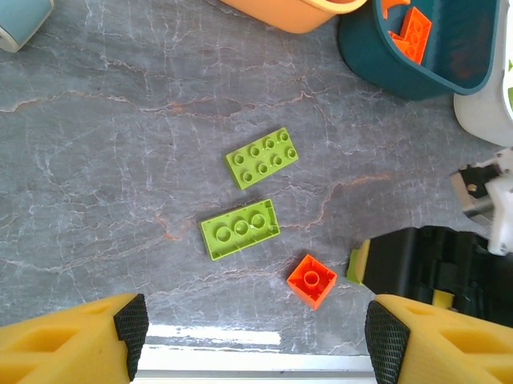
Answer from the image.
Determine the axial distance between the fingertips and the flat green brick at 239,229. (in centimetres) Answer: 15.1 cm
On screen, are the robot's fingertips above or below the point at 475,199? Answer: below
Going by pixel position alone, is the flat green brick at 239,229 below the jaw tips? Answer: no
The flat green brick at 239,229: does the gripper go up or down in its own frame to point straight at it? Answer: down
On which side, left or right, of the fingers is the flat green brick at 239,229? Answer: left
